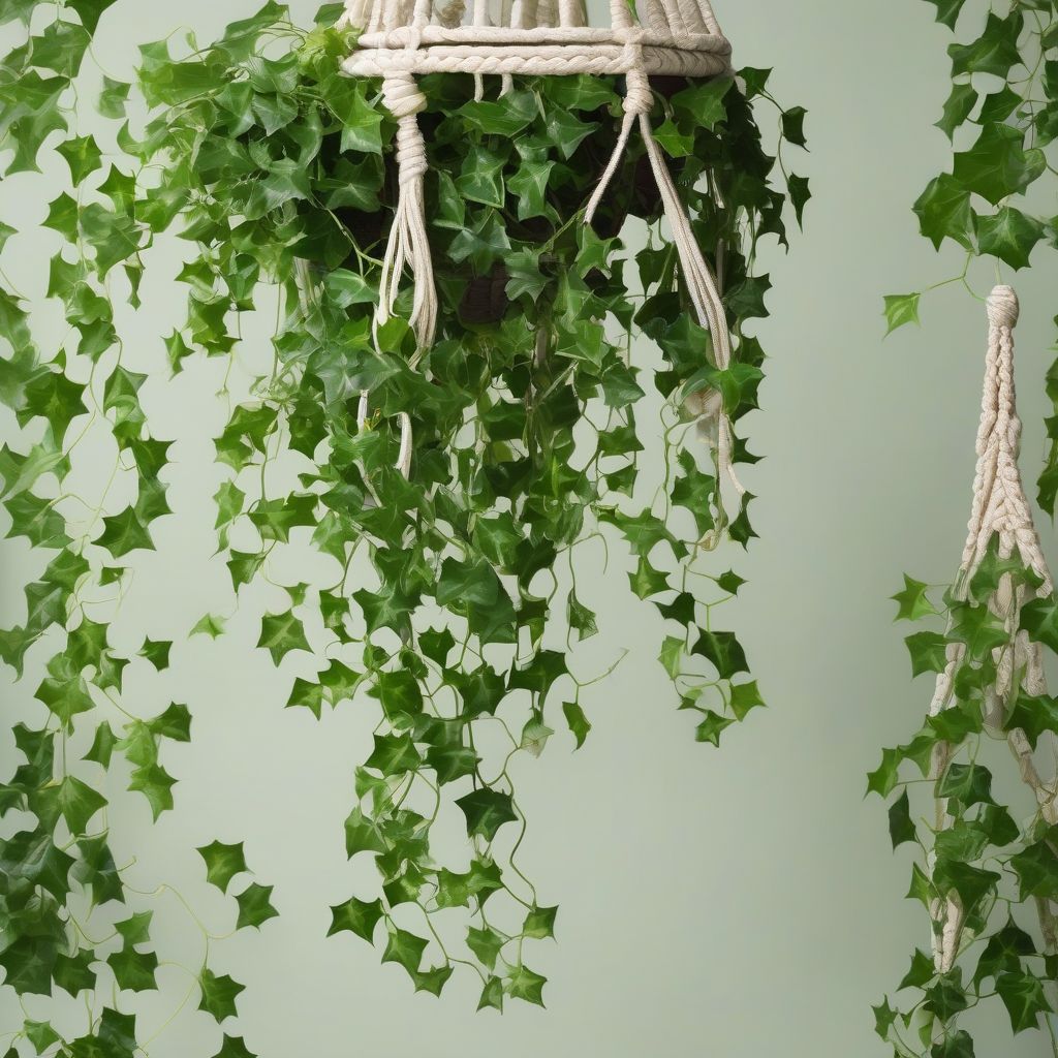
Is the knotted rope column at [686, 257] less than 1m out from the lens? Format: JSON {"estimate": false}
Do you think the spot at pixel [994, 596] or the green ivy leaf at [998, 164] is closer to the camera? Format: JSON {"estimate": "green ivy leaf at [998, 164]"}
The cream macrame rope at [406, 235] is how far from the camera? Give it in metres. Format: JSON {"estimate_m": 1.36}
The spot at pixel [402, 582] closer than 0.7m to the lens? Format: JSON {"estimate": false}
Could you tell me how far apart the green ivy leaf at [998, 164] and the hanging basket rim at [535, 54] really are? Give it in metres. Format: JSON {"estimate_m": 0.33}
